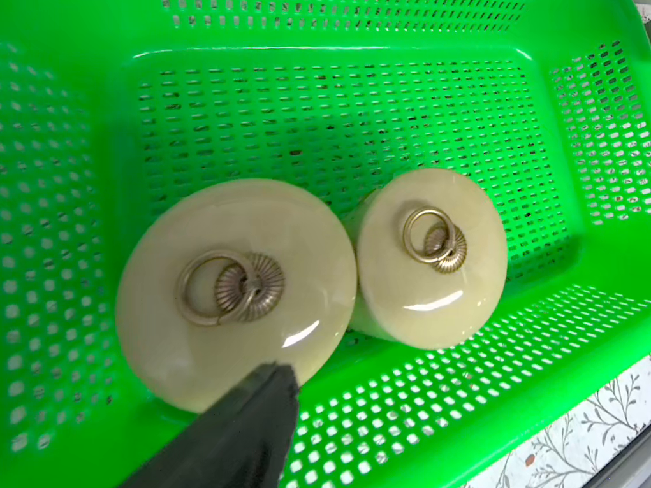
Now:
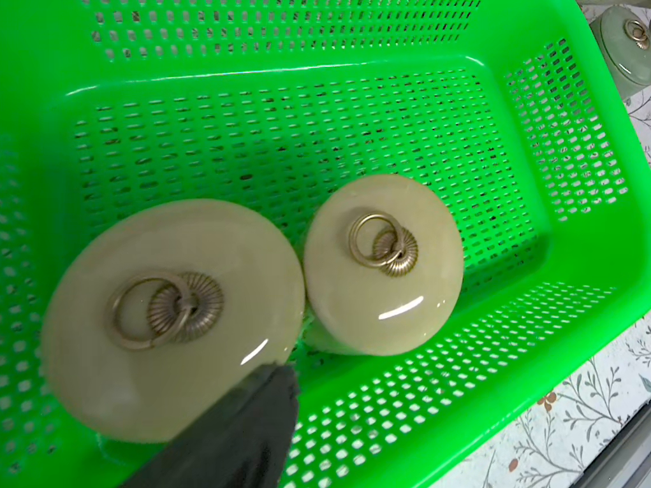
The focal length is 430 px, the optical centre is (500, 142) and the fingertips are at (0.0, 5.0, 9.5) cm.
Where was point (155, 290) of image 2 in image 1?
[222, 268]
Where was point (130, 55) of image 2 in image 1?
[194, 22]
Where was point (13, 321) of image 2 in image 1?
[81, 277]
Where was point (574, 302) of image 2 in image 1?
[607, 310]
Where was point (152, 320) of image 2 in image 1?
[219, 298]
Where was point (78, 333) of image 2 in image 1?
[149, 303]
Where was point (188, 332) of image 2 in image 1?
[251, 312]
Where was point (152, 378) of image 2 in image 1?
[211, 352]
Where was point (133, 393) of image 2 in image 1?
[190, 363]
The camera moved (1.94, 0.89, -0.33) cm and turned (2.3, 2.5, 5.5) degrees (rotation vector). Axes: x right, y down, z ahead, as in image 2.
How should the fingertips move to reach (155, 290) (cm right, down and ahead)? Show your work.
Match in image 1: (222, 268)
Lens distortion: small
Corrected for the turn = (222, 268) rotated by (-2.3, -2.5, -5.5) degrees = (205, 319)
Parallax in x = 205 - 155 = 50 px
Pixels from centre = 205 - 500 = -295 px
Depth = (focal length * move right - pixels from centre * move ahead) / parallax = (430 * 1.94 - (-295) * (-0.33)) / 50 = (834.2 - 97.35) / 50 = 736.85 / 50 = 14.7 cm
Right of the camera: about -11.8 cm
Down from the camera: about 4.8 cm
Offset = (right, down, depth) - fingertips = (-11.8, 4.8, 14.7) - (0.0, 5.0, 9.5) = (-11.8, -0.2, 5.2) cm
If I closed now, would that point be between the fingertips? no
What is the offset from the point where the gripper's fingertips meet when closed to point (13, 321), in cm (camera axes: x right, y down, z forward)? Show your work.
Match in image 1: (81, 277)
Lens distortion: small
Corrected for the turn = (81, 277) rotated by (-2.3, -2.5, -5.5) degrees = (53, 346)
Parallax in x = 53 - 13 = 40 px
Pixels from centre = 53 - 500 = -447 px
Depth = (focal length * move right - pixels from centre * move ahead) / parallax = (430 * 1.94 - (-447) * (-0.33)) / 40 = (834.2 - 147.51) / 40 = 686.69 / 40 = 17.2 cm
Right of the camera: about -19.6 cm
Down from the camera: about 6.7 cm
Offset = (right, down, depth) - fingertips = (-19.6, 6.7, 17.2) - (0.0, 5.0, 9.5) = (-19.6, 1.7, 7.7) cm
If I closed now, would that point be between the fingertips? no
